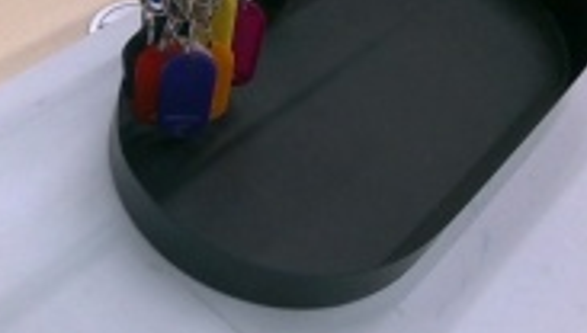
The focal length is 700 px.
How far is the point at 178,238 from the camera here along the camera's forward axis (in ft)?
0.821

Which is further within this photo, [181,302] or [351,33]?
[351,33]

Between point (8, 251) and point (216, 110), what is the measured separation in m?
0.101

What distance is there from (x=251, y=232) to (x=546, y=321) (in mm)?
128

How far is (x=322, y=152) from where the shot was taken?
1.041 ft

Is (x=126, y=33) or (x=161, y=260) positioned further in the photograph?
(x=126, y=33)

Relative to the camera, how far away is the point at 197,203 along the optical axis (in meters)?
0.283

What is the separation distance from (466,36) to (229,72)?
16.9 cm

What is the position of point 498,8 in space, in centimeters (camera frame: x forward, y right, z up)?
(41.6, 11.7, 9.1)

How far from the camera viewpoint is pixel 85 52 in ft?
1.049

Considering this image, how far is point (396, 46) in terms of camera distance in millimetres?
373

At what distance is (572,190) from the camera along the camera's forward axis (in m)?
0.343

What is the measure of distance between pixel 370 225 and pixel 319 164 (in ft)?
0.118

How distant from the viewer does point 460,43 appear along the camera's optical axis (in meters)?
0.389

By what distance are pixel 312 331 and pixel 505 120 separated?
0.532 feet

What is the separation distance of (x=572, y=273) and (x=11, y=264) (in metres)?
0.236

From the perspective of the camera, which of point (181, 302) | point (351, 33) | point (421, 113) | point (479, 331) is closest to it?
point (181, 302)

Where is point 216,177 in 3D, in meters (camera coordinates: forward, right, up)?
(0.294, -0.033, -0.005)

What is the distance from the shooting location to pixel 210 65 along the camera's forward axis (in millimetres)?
267

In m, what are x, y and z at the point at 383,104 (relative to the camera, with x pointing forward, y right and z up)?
(0.346, 0.043, 0.030)

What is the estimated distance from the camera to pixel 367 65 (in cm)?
36.0

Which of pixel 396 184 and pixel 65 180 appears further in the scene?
pixel 396 184

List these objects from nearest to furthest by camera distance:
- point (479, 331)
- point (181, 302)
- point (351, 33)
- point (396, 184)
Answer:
point (181, 302), point (479, 331), point (396, 184), point (351, 33)
